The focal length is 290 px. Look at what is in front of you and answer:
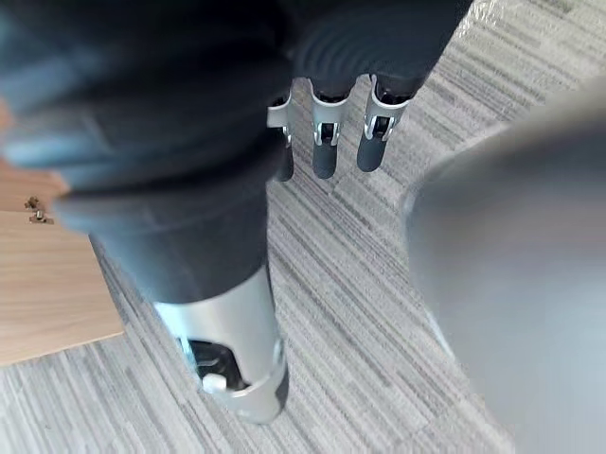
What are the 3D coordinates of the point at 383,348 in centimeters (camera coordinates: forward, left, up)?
(58.9, -18.5, -22.5)

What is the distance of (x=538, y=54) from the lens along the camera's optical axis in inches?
19.14

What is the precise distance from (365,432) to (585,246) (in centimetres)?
63.6

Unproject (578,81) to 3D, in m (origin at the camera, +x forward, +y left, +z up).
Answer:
(0.461, -0.469, 0.257)

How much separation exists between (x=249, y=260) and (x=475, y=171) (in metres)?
0.115

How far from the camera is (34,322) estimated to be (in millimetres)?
713

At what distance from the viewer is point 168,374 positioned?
872 millimetres

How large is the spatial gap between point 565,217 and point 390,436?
623 millimetres

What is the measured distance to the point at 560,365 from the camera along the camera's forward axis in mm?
126

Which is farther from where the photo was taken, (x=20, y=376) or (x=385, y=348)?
(x=20, y=376)

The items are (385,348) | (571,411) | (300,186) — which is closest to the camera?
(571,411)

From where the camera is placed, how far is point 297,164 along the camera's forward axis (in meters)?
0.690

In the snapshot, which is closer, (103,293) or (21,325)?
(21,325)

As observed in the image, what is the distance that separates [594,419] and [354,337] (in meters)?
0.512

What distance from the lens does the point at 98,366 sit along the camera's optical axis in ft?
3.390

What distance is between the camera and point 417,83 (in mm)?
130

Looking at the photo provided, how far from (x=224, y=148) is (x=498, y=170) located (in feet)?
0.338

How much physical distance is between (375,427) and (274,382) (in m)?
0.645

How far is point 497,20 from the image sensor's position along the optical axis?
51.4 cm

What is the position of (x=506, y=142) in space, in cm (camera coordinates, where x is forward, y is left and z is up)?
(9.8, -7.3, 3.3)

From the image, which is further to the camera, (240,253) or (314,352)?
(314,352)

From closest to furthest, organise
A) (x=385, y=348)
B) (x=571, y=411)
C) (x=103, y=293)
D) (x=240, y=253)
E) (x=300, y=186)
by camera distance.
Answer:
(x=240, y=253), (x=571, y=411), (x=385, y=348), (x=300, y=186), (x=103, y=293)

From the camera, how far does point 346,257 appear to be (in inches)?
24.82
